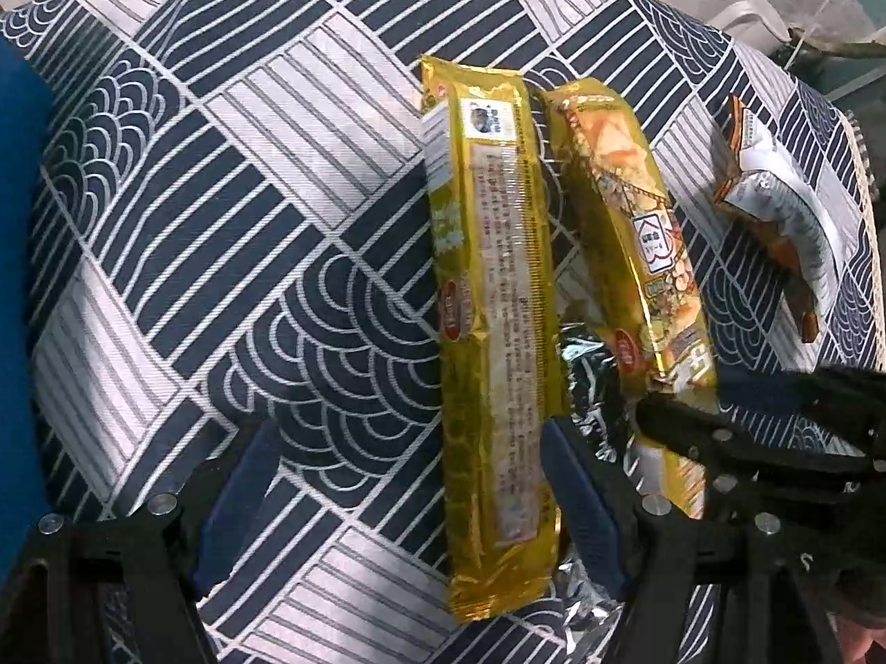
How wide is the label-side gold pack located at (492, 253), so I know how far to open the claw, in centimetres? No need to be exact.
Something like 4 centimetres.

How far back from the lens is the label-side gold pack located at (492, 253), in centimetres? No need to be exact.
Roughly 13 centimetres from the viewpoint.

